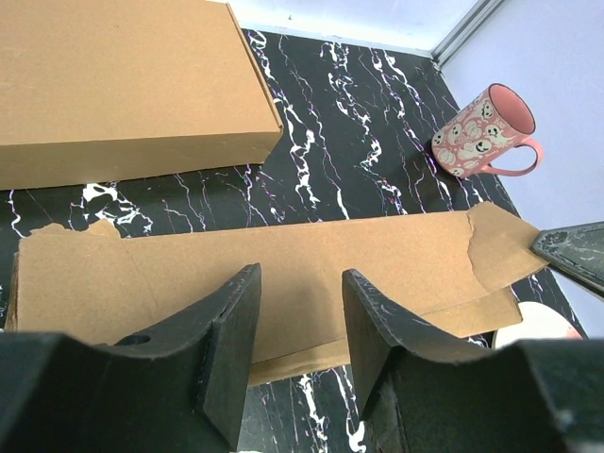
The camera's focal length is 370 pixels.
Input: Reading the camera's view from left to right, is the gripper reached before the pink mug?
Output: Yes
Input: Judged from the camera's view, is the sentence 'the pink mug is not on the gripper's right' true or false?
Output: False
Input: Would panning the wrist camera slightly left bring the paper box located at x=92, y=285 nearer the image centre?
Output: Yes
